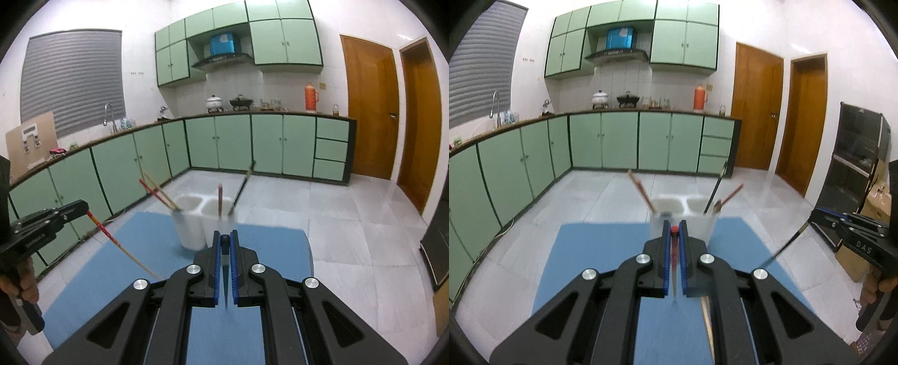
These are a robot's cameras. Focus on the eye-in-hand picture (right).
**Which has the lower depth value, the blue cloth at pixel x=589, y=252 or the plain wooden chopstick at pixel x=705, y=314? Use a full sentence.**
Of the blue cloth at pixel x=589, y=252 and the plain wooden chopstick at pixel x=705, y=314, the one in front from the camera's view is the plain wooden chopstick.

**Need depth of the white two-compartment holder at pixel x=709, y=227 from the camera. Round it. Use a full sentence.**
From the viewpoint of this photo, the white two-compartment holder at pixel x=709, y=227 is 14 inches away.

**What is the direct line distance between the plain wooden chopstick at pixel x=705, y=314 and the white two-compartment holder at pixel x=709, y=227? Round it. Use a full sentence.**
Between the plain wooden chopstick at pixel x=705, y=314 and the white two-compartment holder at pixel x=709, y=227, the distance is 7 inches.

**How far do you reckon the blue cloth at pixel x=589, y=252 is from pixel x=782, y=243? Round it. Use a full sentence.**
The straight-line distance between the blue cloth at pixel x=589, y=252 and pixel x=782, y=243 is 53 inches.

**how far pixel x=723, y=152 from pixel x=652, y=76
Round it. Use a full sentence.**
Pixel x=652, y=76 lies at a distance from pixel x=723, y=152 of about 58 inches.

**Camera-to-pixel x=652, y=76 range? Round it. Use a full sentence.**
Measured from the camera, pixel x=652, y=76 is 82 inches away.

